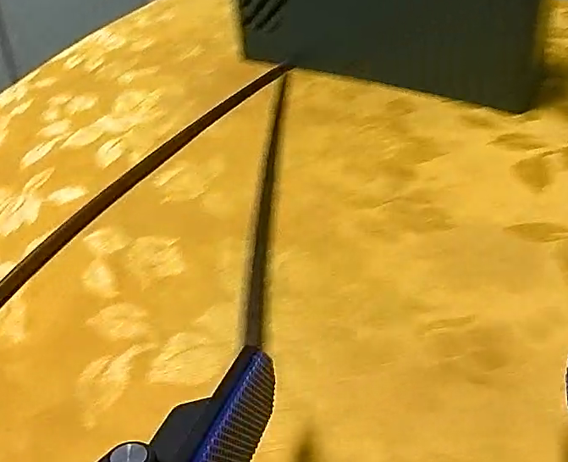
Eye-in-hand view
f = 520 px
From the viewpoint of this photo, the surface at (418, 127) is 270 mm away.
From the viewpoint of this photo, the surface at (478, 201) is 216 mm away.
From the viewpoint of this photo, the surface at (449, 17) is 259 mm away.
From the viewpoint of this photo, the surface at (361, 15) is 290 mm away.
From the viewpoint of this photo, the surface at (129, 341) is 183 mm away.
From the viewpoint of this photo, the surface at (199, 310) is 190 mm away.
